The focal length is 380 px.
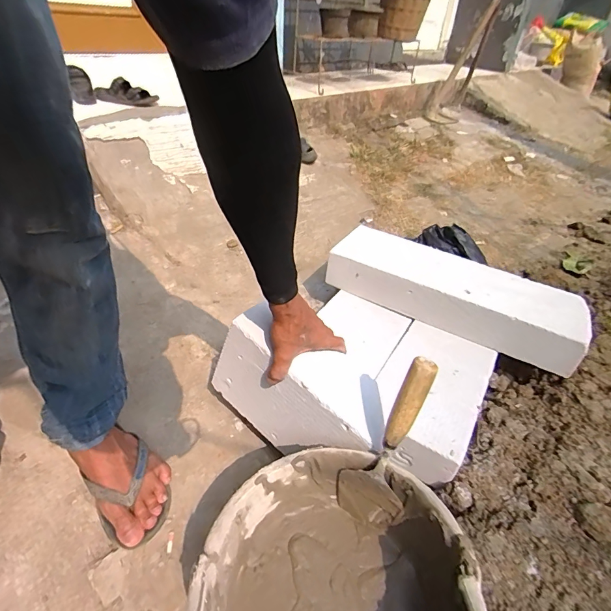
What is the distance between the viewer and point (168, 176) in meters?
1.248

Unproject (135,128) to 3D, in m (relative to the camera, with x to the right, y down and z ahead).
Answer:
(-0.586, -0.608, 1.316)

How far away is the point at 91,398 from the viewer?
525 mm

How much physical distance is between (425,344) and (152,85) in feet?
4.592

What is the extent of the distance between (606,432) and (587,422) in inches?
1.11

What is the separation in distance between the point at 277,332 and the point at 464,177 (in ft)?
5.137

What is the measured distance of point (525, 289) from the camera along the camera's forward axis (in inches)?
32.39

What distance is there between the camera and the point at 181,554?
54.6cm

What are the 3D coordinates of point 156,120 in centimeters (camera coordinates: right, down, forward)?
(-53.0, -65.7, 135.7)

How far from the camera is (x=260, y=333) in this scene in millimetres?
564

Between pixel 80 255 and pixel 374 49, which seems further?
pixel 374 49

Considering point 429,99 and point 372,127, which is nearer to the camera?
point 372,127

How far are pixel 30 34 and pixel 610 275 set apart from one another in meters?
1.370

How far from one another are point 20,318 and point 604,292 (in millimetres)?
1284

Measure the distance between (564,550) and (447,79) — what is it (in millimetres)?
2497

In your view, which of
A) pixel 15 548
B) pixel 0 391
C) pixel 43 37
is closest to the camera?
pixel 43 37

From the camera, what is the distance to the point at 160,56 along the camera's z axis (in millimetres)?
1443

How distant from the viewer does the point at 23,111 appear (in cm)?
32.5

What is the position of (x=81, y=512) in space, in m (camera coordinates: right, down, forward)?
(-0.337, 0.311, 0.575)

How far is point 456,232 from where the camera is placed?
1095mm

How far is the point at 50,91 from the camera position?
0.341 metres

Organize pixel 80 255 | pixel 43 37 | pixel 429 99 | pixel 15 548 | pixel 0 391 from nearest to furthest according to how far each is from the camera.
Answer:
pixel 43 37 → pixel 80 255 → pixel 15 548 → pixel 0 391 → pixel 429 99
